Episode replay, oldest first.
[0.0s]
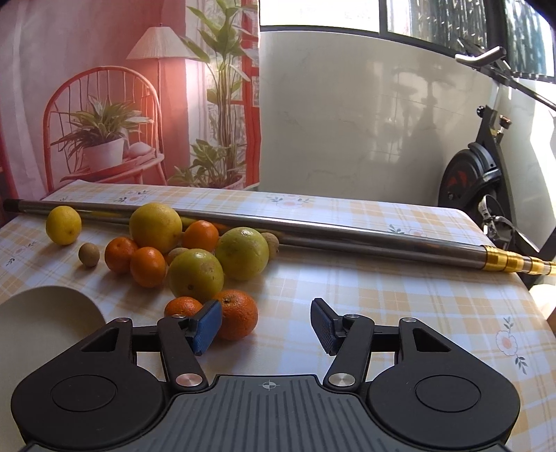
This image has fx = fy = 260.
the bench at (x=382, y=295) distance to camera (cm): 21.3
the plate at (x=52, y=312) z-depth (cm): 17.0
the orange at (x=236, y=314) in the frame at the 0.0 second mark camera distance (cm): 16.8
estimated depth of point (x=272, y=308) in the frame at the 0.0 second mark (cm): 20.7
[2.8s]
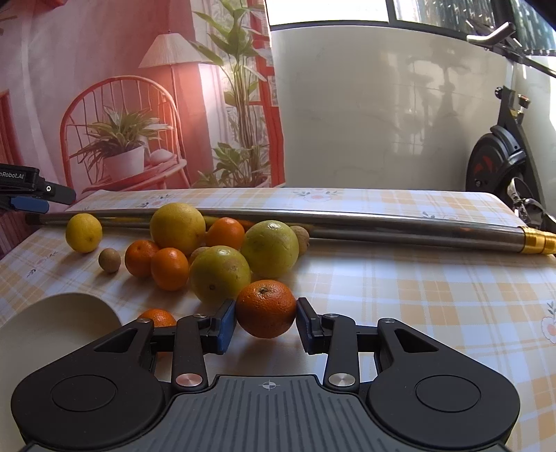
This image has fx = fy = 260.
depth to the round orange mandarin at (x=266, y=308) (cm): 12.4
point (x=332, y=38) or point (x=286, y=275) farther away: point (x=332, y=38)
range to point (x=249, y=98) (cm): 92.7
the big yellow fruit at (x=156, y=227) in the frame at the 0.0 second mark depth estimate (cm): 24.2
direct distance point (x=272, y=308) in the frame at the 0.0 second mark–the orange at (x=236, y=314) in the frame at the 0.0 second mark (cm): 4.7
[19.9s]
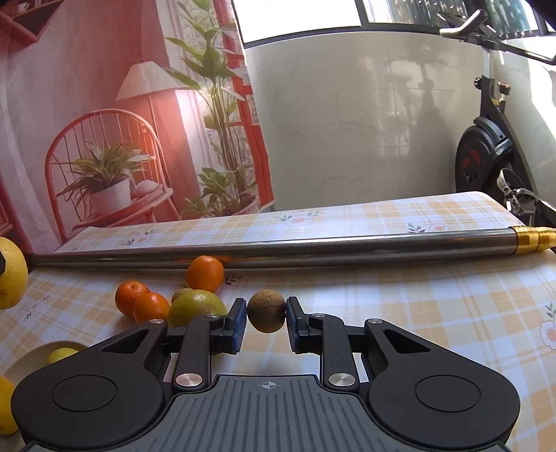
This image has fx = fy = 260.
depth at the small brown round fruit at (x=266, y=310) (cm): 13.0
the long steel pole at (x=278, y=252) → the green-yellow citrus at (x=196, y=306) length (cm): 10.2
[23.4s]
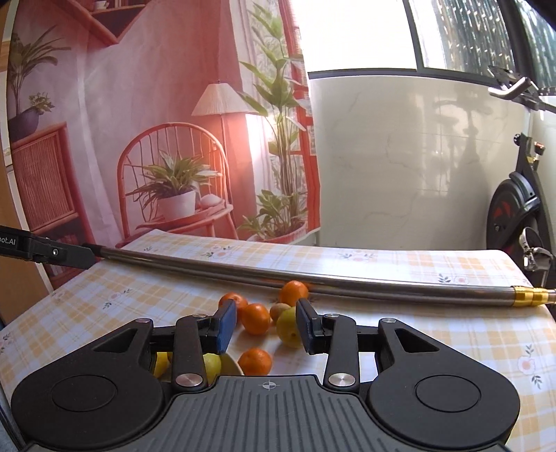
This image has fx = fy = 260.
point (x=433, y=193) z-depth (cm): 115.4
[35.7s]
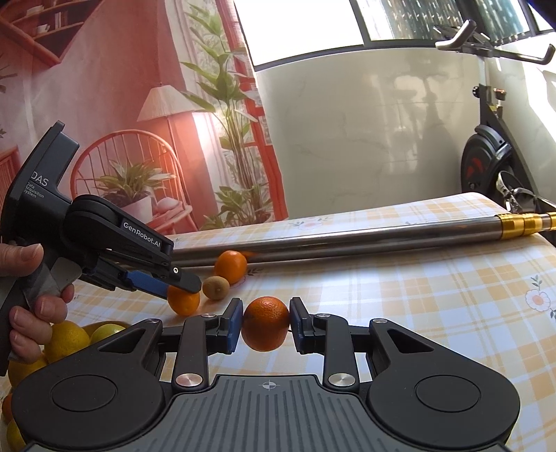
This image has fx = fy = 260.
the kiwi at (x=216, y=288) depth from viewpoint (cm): 26.2
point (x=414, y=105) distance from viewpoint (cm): 101.6
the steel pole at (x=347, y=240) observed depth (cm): 27.1
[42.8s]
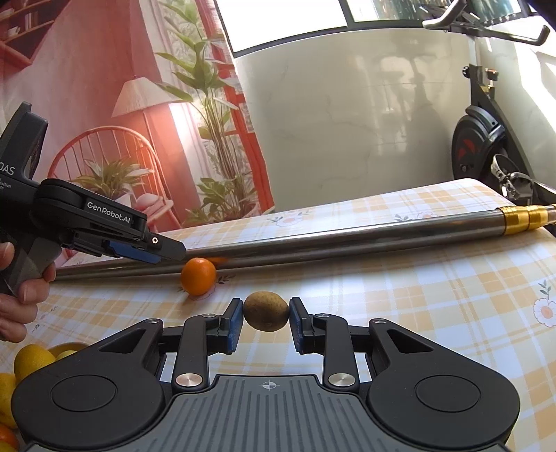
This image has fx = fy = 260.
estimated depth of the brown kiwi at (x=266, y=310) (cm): 13.0
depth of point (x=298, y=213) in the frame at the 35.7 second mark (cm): 140.8
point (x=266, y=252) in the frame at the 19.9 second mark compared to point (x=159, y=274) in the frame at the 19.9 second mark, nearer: point (x=266, y=252) in the frame at the 19.9 second mark
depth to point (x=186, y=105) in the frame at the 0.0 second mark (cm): 80.7
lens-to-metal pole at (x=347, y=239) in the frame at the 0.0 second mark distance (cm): 25.5
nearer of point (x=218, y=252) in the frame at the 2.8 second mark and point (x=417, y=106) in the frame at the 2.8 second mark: point (x=218, y=252) in the frame at the 2.8 second mark
